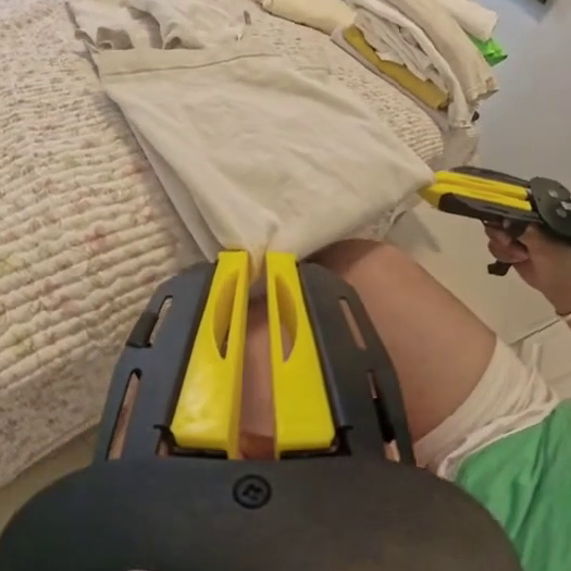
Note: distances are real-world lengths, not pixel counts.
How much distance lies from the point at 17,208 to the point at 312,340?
18.2cm

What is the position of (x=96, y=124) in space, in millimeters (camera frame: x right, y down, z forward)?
(-144, -120, 185)

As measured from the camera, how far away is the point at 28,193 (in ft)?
0.461

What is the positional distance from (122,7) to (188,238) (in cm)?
48.2

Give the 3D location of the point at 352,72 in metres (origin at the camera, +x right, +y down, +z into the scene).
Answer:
(0.129, -0.379, 0.465)

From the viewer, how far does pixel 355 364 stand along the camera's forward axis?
8.0 centimetres

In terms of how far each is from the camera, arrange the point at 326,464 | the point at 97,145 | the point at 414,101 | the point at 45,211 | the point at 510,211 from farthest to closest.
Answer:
the point at 414,101, the point at 510,211, the point at 97,145, the point at 45,211, the point at 326,464

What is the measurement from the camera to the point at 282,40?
42.4 centimetres

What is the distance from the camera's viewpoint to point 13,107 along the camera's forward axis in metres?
0.160

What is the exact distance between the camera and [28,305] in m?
0.133

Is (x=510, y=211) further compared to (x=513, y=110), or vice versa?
(x=513, y=110)

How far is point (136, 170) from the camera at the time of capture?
182mm

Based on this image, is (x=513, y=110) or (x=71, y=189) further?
(x=513, y=110)

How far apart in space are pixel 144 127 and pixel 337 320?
0.593 feet

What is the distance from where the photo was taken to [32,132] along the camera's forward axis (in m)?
0.159

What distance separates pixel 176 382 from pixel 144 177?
16.1 centimetres

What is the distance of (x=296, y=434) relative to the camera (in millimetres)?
66

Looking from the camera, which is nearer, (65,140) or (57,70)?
(65,140)

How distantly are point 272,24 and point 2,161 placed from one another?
576mm

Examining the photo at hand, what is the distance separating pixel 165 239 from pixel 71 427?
0.195 metres

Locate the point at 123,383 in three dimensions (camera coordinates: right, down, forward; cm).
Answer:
(-4.1, 2.6, 7.1)

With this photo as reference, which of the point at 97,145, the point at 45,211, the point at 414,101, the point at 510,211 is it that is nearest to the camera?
the point at 45,211

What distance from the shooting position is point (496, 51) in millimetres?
543
